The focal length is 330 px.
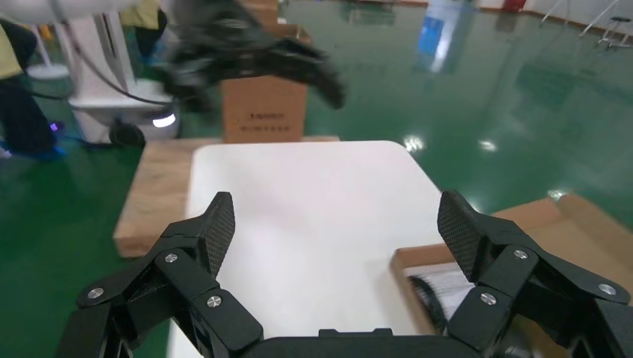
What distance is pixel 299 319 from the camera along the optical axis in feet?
1.71

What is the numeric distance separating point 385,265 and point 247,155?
463 millimetres

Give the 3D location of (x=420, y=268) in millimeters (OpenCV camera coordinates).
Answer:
(189, 158, 602)

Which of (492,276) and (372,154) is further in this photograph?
(372,154)

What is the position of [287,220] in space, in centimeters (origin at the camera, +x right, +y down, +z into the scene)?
(-6.7, 8.0, 69.0)

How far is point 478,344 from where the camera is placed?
6.9 centimetres

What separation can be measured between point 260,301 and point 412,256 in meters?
0.28

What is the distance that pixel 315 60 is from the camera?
1.005 ft

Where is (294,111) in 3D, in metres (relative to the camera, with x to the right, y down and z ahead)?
(-0.134, -0.398, 1.821)

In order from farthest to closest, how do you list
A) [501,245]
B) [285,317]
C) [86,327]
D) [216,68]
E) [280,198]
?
[280,198] → [285,317] → [216,68] → [501,245] → [86,327]

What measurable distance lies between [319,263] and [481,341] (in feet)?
1.81

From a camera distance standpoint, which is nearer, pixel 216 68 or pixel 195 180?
pixel 216 68

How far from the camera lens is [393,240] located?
65.9 centimetres

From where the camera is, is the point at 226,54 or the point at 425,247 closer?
the point at 226,54

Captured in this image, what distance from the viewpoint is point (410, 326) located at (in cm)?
51.9

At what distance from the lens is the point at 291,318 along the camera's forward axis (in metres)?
0.52

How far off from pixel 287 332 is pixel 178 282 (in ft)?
1.52

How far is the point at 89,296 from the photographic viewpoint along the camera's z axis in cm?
8.6

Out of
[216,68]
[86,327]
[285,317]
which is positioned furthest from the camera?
[285,317]

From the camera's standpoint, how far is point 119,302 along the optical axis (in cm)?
8.7

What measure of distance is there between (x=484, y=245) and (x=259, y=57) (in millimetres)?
261

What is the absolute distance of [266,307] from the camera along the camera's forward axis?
1.747ft
